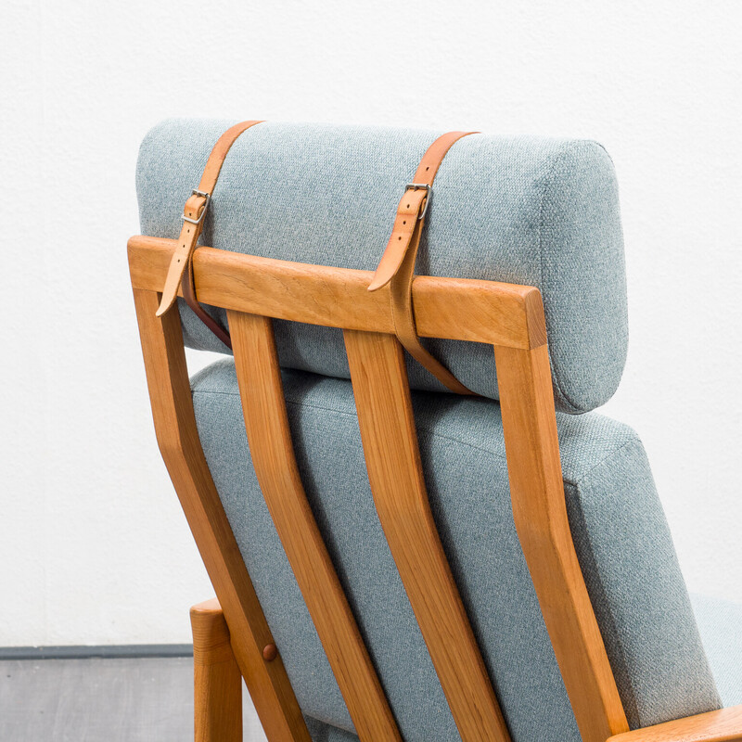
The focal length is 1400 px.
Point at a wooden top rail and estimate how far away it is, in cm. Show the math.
Position in the image: (348, 296)
Opposite edges: (129, 262), (544, 326)
Apparent span = √((544 - 129)² + (326 - 262)²) = 420 px
Physical span ≈ 47.3 cm
Depth = focal length × physical span / apparent span = 1400 × 47.3 / 420 = 157.7 cm
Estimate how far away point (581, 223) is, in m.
1.461
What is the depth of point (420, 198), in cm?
150.2
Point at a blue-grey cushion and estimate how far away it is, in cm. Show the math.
Position in the image: (463, 231)
Opposite edges: (140, 168), (622, 279)
Apparent span = √((622 - 140)² + (279 - 168)²) = 495 px
Physical span ≈ 54.2 cm
Depth = focal length × physical span / apparent span = 1400 × 54.2 / 495 = 153.3 cm
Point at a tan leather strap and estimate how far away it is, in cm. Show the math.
Position in the image: (407, 256)
Opposite edges: (411, 354), (439, 137)
Apparent span = √((439 - 411)² + (354 - 137)²) = 219 px
Physical span ≈ 23.6 cm
Depth = focal length × physical span / apparent span = 1400 × 23.6 / 219 = 150.9 cm
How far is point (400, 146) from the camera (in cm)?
157.3
